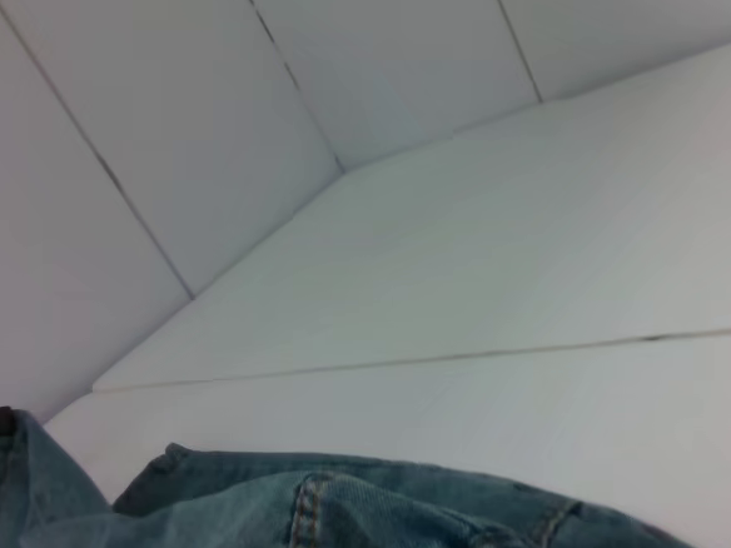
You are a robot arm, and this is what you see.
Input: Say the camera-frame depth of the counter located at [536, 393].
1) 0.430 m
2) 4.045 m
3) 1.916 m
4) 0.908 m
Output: 1) 0.430 m
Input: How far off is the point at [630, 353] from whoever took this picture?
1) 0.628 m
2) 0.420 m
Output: 2) 0.420 m
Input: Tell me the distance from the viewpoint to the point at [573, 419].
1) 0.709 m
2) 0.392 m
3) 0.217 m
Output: 2) 0.392 m
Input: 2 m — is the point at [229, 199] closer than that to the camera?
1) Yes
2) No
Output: 1) Yes
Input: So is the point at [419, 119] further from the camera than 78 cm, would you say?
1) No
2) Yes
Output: 2) Yes
